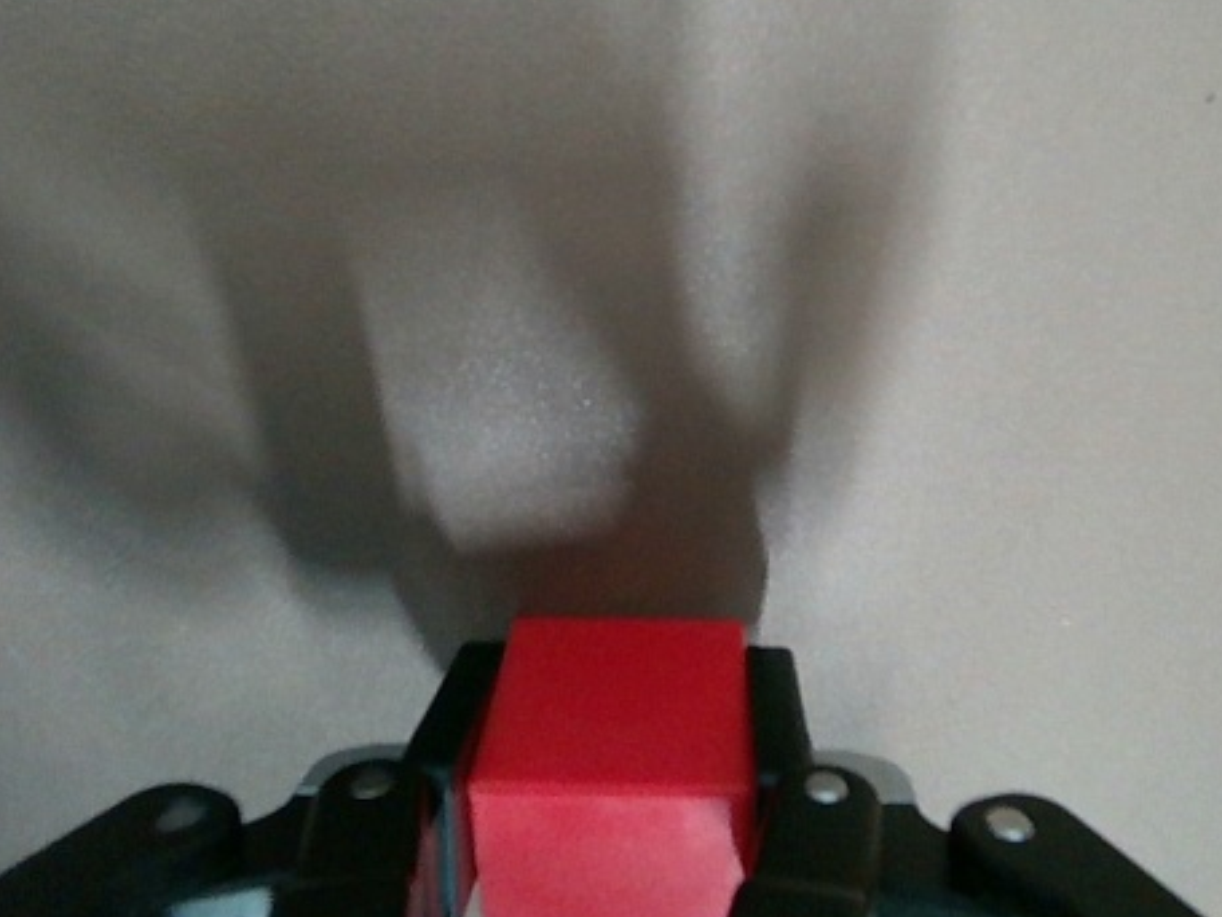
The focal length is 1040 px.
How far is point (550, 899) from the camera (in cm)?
12.9
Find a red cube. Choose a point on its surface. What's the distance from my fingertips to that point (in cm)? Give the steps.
Where the fingertips would meet: at (626, 750), depth ≈ 16.4 cm
Red cube: at (615, 762), depth ≈ 12.7 cm
Ahead = object depth - fingertip depth = 12.7 - 16.4 = -3.7 cm
Right of the fingertips ≈ 0.1 cm
Down from the fingertips ≈ -1.3 cm
Total distance = sqrt(ahead^2 + right^2 + down^2) = sqrt((-3.7)^2 + 0.1^2 + (-1.3)^2) = 3.9 cm
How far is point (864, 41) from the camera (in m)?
0.122
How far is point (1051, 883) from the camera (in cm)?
9.9
